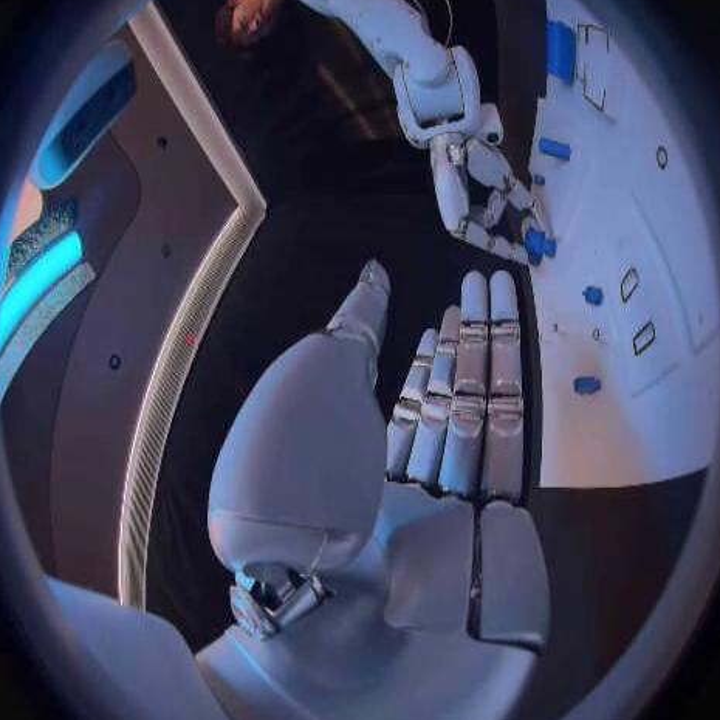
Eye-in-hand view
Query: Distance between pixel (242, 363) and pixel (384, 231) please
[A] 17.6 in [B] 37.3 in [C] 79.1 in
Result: B
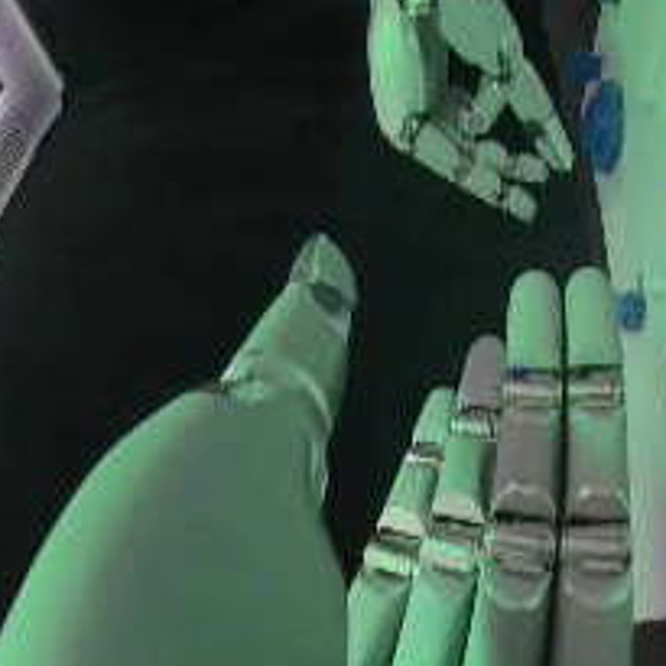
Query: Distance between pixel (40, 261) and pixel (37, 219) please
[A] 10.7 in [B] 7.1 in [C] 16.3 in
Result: B
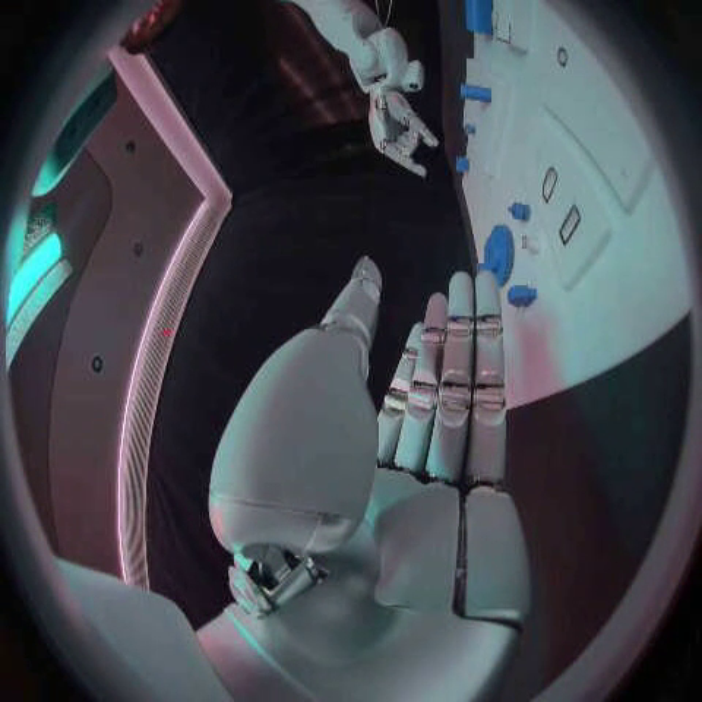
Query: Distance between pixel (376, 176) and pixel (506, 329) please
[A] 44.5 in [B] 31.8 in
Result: A
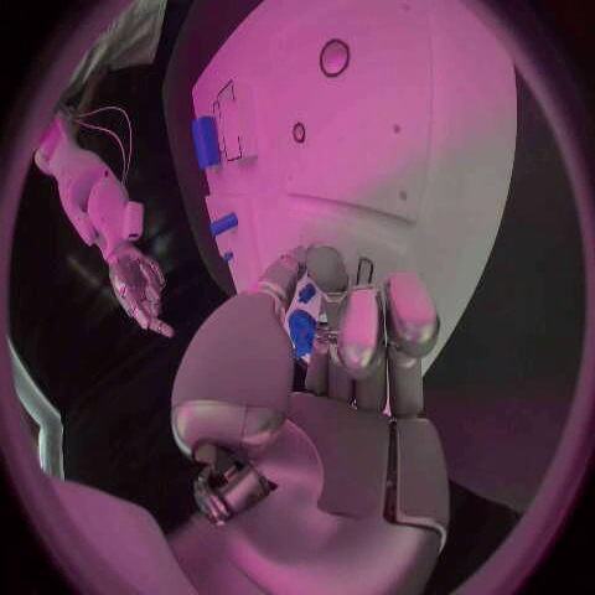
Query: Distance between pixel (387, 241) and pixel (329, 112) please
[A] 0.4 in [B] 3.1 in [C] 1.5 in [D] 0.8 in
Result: B
